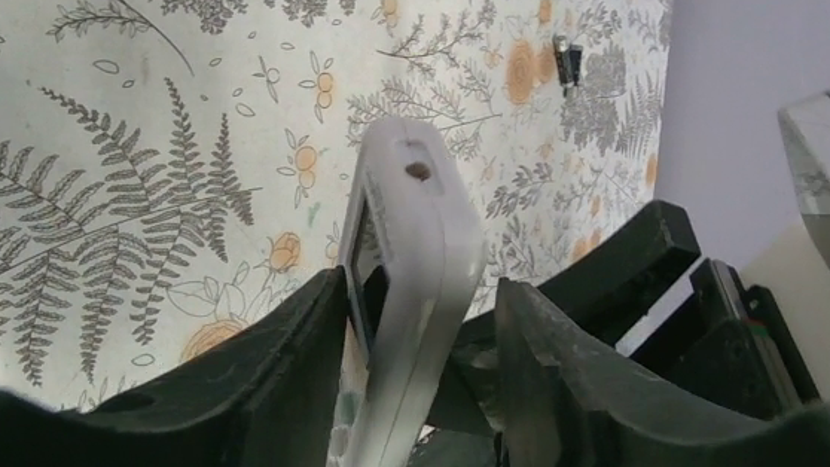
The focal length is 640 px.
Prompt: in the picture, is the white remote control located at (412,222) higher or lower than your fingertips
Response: Higher

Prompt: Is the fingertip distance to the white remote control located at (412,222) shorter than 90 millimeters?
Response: Yes

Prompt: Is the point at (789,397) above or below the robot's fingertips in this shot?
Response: Below

